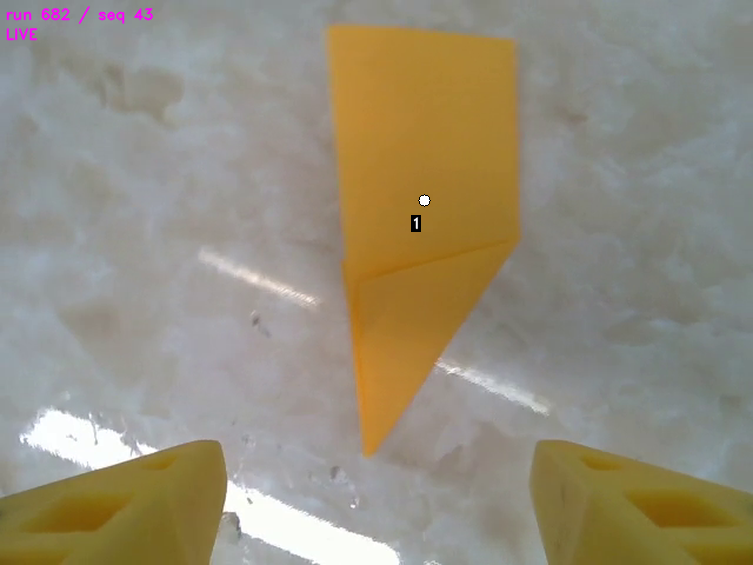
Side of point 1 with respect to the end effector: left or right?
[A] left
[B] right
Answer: [B]
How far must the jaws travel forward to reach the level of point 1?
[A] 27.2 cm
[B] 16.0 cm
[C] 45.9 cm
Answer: [B]
